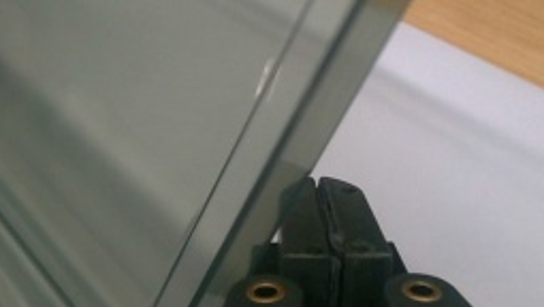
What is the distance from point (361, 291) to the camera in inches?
3.00

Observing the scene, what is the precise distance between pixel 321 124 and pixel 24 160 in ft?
0.37

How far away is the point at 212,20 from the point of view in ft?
0.74

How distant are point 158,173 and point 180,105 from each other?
3.5cm

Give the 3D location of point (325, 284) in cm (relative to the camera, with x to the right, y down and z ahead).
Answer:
(0.9, 2.2, 7.7)

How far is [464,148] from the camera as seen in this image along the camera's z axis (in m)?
0.17

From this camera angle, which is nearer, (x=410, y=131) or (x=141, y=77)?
(x=410, y=131)

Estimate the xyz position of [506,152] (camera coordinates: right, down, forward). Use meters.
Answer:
(0.086, 0.000, 0.169)

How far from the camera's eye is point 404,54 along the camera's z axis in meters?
0.21

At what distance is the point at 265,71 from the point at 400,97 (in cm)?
5.7

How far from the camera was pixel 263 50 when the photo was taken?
209mm

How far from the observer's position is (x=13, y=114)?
0.19 metres

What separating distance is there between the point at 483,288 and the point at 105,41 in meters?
0.19

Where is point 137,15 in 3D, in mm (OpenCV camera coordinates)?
(-65, -67, 231)

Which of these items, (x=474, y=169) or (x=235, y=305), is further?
(x=474, y=169)

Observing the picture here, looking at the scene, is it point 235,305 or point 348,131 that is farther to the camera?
point 348,131

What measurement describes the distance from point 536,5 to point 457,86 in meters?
0.11

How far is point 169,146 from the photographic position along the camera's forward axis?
177 millimetres

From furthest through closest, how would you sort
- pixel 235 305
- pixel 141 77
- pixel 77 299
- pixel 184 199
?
pixel 141 77 → pixel 184 199 → pixel 77 299 → pixel 235 305

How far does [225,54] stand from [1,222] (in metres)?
0.11

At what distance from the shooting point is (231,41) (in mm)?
214

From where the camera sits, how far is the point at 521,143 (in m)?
0.17

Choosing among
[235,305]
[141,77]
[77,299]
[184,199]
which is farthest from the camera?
[141,77]
